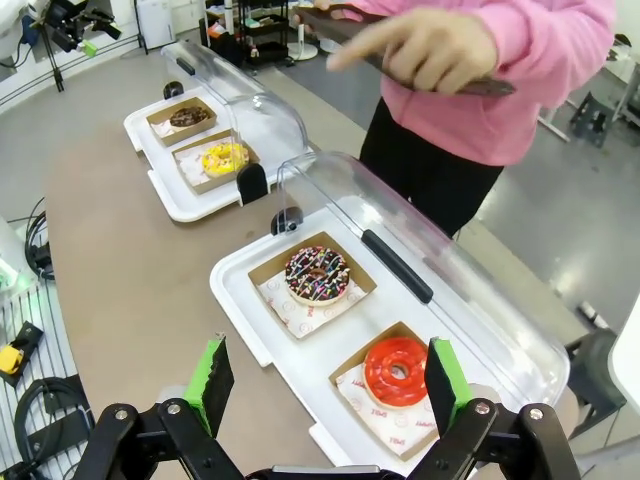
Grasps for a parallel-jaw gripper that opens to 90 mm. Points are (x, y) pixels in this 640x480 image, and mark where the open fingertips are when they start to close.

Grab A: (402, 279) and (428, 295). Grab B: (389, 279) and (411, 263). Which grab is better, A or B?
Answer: B

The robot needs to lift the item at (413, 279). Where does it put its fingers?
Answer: [[390, 287], [419, 266]]

